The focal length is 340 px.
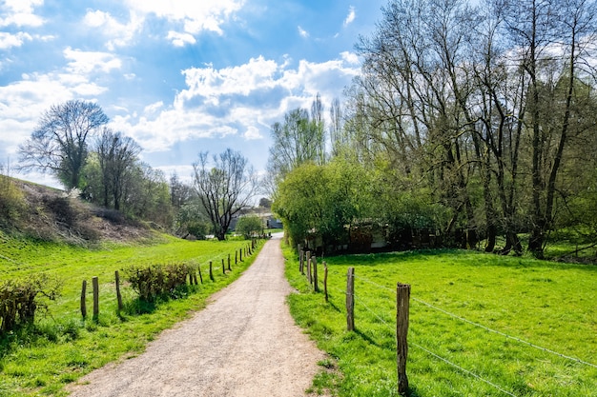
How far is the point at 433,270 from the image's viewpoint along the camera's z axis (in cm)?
1731

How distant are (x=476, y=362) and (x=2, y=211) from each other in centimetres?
3574

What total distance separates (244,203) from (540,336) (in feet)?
181

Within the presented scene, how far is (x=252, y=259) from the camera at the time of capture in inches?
1161

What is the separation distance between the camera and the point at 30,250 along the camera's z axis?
87.1 feet

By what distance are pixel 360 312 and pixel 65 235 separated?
108ft

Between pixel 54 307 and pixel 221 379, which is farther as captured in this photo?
pixel 54 307

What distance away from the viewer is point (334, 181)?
25719 millimetres

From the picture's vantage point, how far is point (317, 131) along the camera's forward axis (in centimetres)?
3834

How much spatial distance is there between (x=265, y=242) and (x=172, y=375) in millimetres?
48375

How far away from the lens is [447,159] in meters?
25.2

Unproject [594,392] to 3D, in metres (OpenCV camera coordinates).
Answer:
(4.45, 2.92, 5.12)

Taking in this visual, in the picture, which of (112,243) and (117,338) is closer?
(117,338)

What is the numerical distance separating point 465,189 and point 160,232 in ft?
143

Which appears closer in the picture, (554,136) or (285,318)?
(285,318)

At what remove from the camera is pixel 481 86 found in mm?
22203

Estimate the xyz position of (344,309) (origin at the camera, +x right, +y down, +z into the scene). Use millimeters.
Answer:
(1339, 3230, 9867)

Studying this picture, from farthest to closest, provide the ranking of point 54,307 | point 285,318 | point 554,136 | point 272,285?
point 554,136, point 272,285, point 54,307, point 285,318

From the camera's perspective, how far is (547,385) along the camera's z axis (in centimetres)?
543

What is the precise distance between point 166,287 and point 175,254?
20183 millimetres

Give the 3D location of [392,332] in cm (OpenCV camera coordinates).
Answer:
(214, 307, 777)

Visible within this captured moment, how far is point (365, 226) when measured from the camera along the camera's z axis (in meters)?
26.0

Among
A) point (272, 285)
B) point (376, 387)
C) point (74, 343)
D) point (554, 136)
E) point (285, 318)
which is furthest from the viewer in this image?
point (554, 136)
